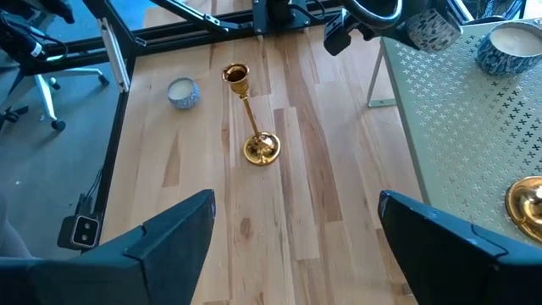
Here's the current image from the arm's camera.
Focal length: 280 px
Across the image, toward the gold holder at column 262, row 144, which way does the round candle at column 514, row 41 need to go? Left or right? Left.
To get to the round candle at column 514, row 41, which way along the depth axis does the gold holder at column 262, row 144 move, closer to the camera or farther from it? Closer.
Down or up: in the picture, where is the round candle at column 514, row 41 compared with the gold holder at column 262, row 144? Up.
